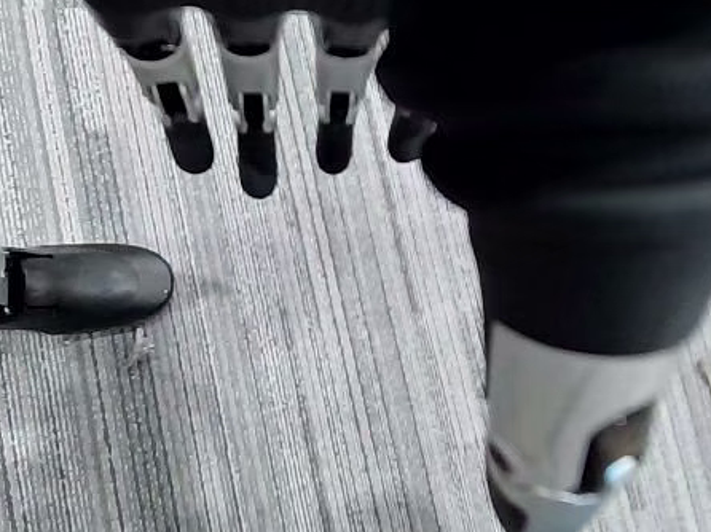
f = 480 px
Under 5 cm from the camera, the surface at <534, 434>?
No.

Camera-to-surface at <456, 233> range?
Approx. 48.7 cm.

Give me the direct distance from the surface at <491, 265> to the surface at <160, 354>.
Approx. 36.0 cm.

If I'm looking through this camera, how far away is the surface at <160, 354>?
Approx. 36.8 cm.

